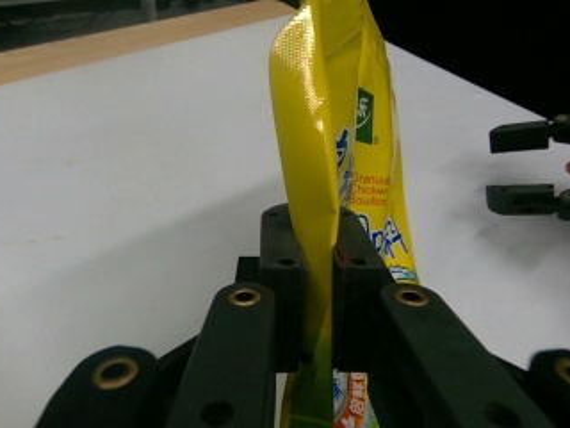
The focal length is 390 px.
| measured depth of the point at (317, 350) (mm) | 85 |
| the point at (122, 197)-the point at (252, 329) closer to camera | point at (252, 329) |
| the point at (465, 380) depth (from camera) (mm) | 54 |
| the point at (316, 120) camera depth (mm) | 82 |
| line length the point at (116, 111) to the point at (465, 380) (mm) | 330 |
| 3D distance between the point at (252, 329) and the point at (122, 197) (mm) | 222 |
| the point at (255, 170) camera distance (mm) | 297 |
